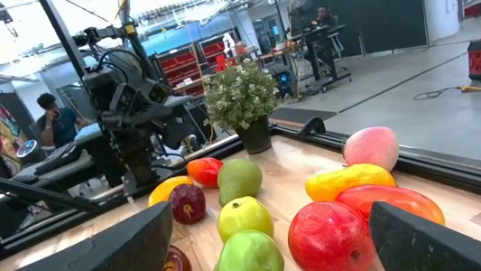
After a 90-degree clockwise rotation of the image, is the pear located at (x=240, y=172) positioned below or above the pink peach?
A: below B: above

B: above

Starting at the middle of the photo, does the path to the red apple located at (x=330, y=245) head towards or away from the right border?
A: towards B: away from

A: towards

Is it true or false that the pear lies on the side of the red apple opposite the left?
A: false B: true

A: false

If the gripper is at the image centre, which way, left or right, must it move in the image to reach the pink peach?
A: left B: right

B: right

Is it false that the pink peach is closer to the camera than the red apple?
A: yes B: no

A: yes

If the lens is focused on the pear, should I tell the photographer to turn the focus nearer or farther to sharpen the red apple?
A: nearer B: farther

A: nearer

